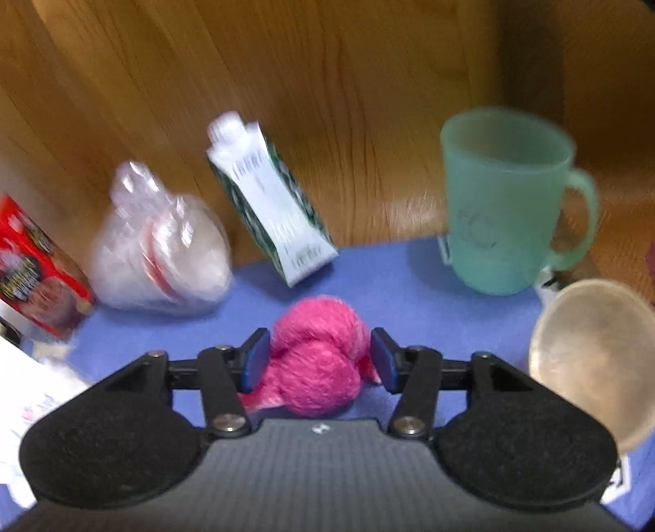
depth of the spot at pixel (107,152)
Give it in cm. 27.1 cm
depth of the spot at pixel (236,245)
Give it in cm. 27.3 cm
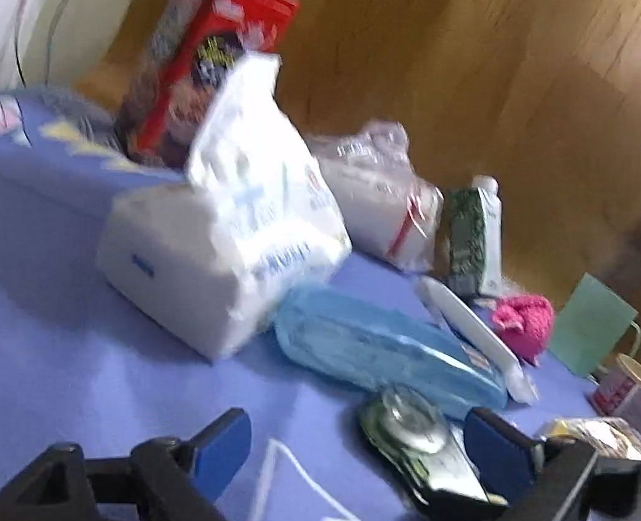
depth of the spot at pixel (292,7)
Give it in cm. 37.3 cm
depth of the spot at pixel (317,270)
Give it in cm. 26.8 cm
